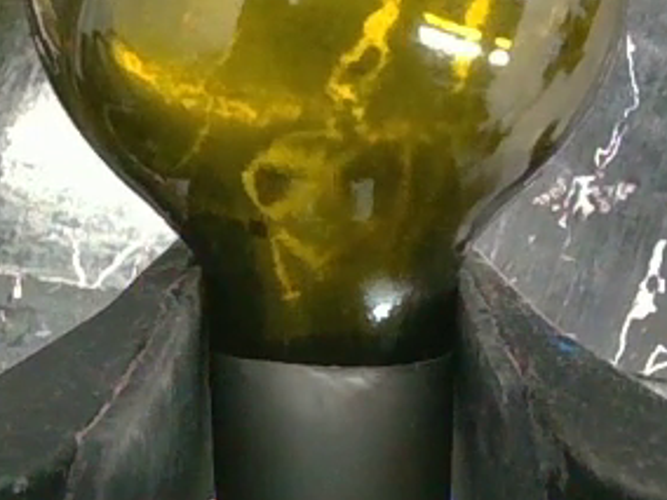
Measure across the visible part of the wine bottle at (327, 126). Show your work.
Physical size ≈ 5.4 cm
Edges: (81, 126), (567, 126)
Size in the image = 567 - 81 = 486 px
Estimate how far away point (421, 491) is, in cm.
11.1
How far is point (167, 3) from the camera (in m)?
0.10
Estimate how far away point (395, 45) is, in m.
0.10
